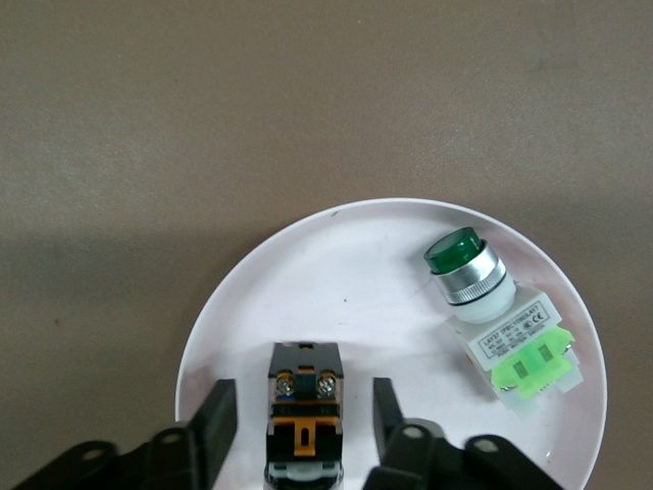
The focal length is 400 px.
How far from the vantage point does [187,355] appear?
0.540ft

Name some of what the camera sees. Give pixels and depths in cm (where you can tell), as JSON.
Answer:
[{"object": "orange switch", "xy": [305, 422], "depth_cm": 14.9}, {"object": "pale pink plate", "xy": [337, 272], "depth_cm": 17.6}, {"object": "green-and-clear component", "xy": [491, 319]}]

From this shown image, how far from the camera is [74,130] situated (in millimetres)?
168

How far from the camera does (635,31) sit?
17.0 cm

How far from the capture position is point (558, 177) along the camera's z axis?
0.177 metres

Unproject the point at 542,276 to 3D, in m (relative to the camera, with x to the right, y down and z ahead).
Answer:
(0.090, 0.011, 0.167)

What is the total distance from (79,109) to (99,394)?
0.419 feet

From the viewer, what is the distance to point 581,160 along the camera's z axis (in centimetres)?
17.6

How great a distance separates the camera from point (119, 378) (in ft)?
0.594

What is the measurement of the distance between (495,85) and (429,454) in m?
0.150

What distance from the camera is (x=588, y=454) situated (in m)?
0.176

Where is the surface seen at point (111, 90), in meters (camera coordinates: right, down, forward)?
(-0.092, -0.067, 0.166)

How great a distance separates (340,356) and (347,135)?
0.313ft

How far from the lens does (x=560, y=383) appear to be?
0.167 m

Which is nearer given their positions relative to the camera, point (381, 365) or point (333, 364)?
point (333, 364)

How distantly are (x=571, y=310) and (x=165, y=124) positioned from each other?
0.628 feet

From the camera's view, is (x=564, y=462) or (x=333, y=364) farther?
(x=564, y=462)
